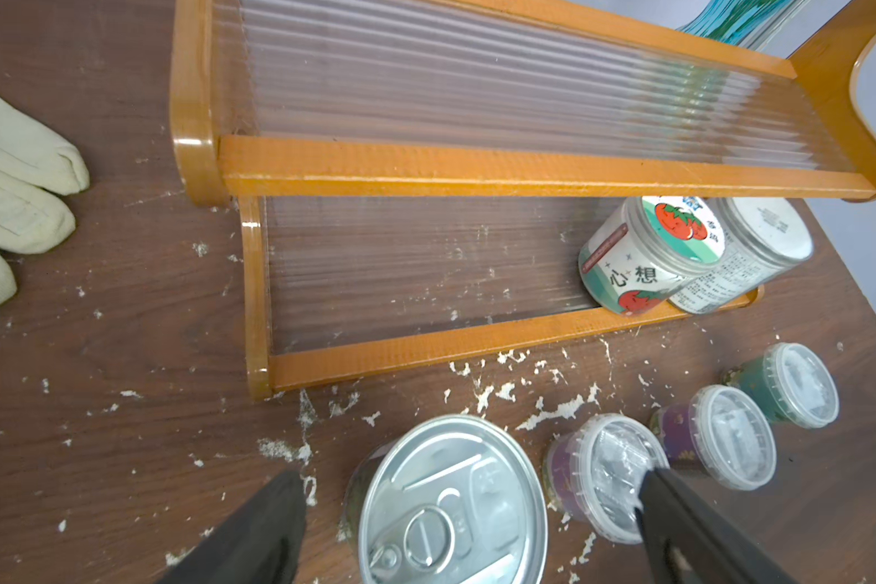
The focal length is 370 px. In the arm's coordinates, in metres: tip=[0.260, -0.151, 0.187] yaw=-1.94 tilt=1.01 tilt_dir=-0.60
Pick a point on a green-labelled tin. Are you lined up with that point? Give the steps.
Green-labelled tin: pixel (451, 517)
Where the gripper would land if it went straight down: (416, 490)
Error right in the image ≈ 0.014 m
Error up in the image ≈ -0.009 m
Image right, in the arm's axes = (cos(yaw), sin(yaw)) = (cos(-1.94), sin(-1.94)) = (-0.361, -0.933)
Image up, in the arm's axes = (-sin(yaw), cos(yaw)) = (0.933, -0.361)
Move = error right * image right + error up * image up = 0.014 * (-0.361, -0.933) + (-0.009) * (0.933, -0.361) = (-0.013, -0.010) m
Goal = tip + move = (0.260, -0.151) + (-0.013, -0.010) = (0.247, -0.161) m
Length of the move = sqrt((-0.013)^2 + (-0.010)^2) = 0.016 m
Lined up (within 0.02 m)? 0.016 < 0.02, so yes
